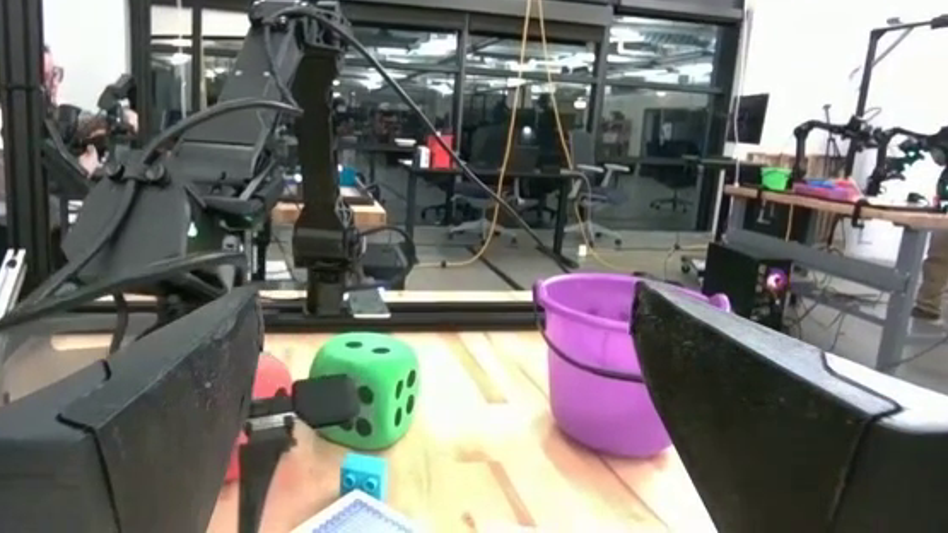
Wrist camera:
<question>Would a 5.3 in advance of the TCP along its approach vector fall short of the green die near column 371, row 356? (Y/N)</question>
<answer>Y</answer>
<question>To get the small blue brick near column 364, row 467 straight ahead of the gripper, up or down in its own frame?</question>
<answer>Down</answer>
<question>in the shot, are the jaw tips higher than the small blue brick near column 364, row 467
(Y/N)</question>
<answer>Y</answer>
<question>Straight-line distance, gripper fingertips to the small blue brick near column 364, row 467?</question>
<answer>Roughly 0.333 m</answer>
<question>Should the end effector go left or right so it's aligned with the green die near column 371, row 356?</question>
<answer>Left</answer>
